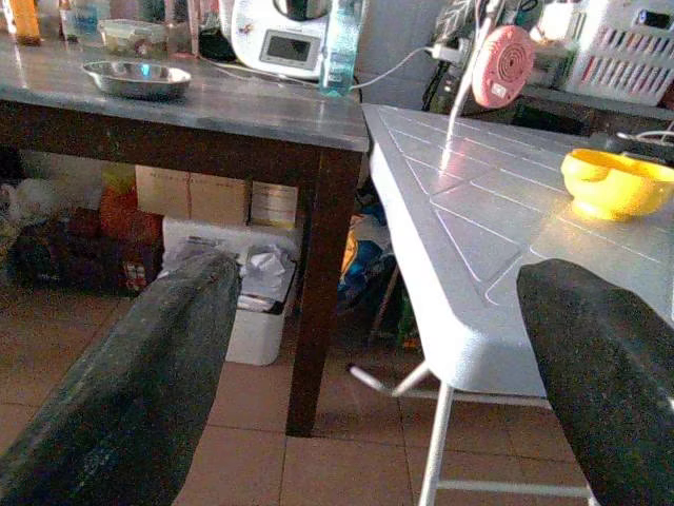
foreground pick, the surface at (617, 52) vs the surface at (116, 79) ... surface at (116, 79)
foreground pick, the surface at (111, 16) vs the surface at (586, 297) ... surface at (586, 297)
foreground pick, the surface at (254, 67) vs the surface at (419, 285) ... surface at (419, 285)
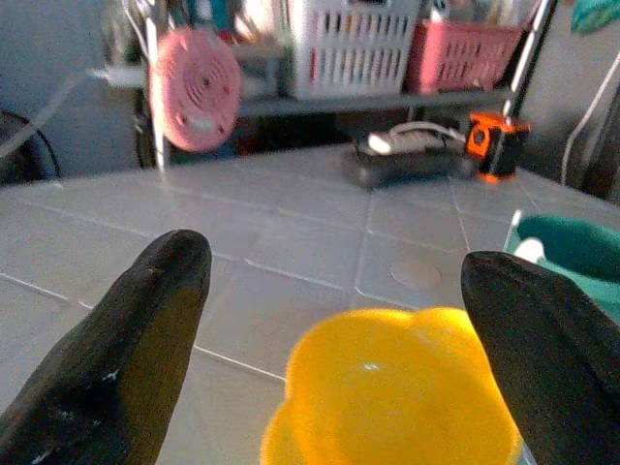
foreground pick, the surface at (143, 357) vs the surface at (396, 72) ... surface at (143, 357)
foreground pick, the surface at (559, 340) vs the surface at (432, 366) ... surface at (559, 340)
foreground pick, the surface at (348, 81) vs the surface at (188, 300) ... surface at (188, 300)
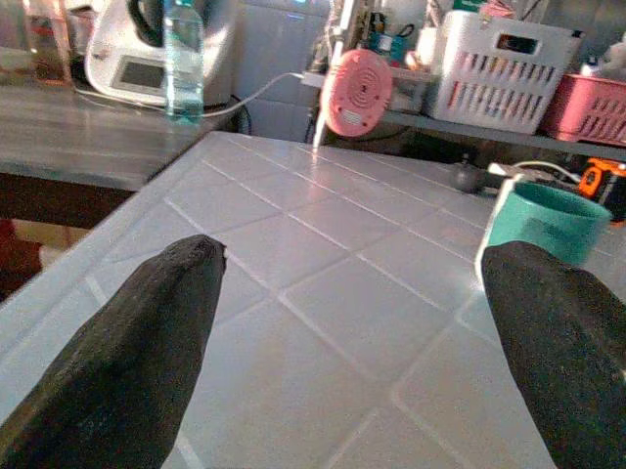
foreground pick, the surface at (382, 236) vs the surface at (188, 325) ... surface at (188, 325)
foreground pick, the surface at (597, 104) vs the surface at (259, 309) ... surface at (259, 309)
foreground pick, the surface at (205, 321) vs the surface at (104, 239) ... surface at (205, 321)
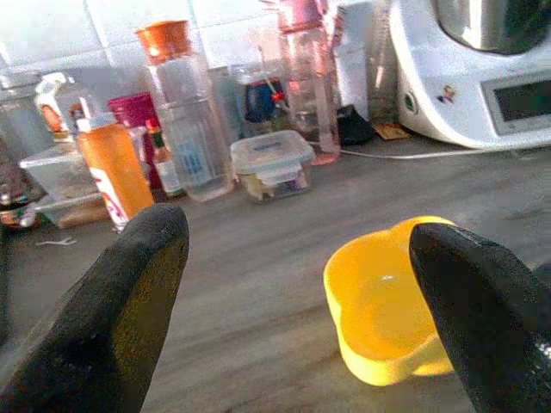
foreground pick, the surface at (502, 163) vs the surface at (188, 360) ... surface at (188, 360)
foreground pick, the surface at (352, 99) vs the surface at (250, 150) ... surface at (250, 150)
foreground pick, the surface at (372, 224) vs the surface at (354, 378) ... surface at (354, 378)
